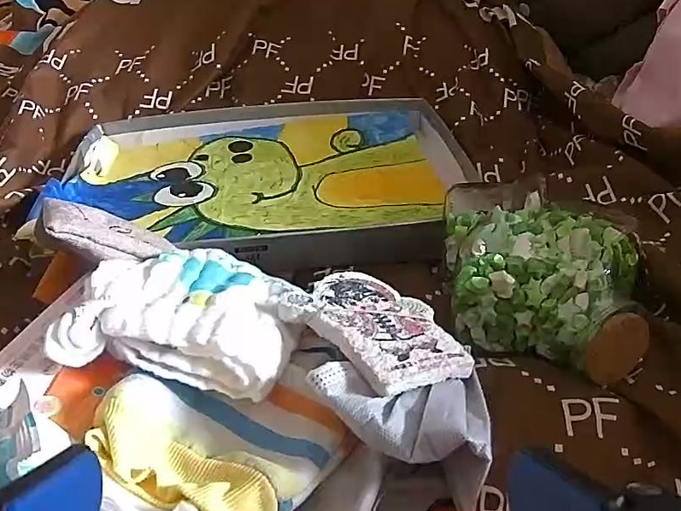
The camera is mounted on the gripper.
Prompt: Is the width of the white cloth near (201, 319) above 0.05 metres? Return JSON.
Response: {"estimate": true}

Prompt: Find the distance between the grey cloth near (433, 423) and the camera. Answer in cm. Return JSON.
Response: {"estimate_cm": 26.2}

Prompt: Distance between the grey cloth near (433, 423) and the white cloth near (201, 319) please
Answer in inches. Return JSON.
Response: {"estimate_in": 5.1}

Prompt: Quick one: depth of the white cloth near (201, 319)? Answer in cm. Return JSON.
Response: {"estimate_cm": 31.9}

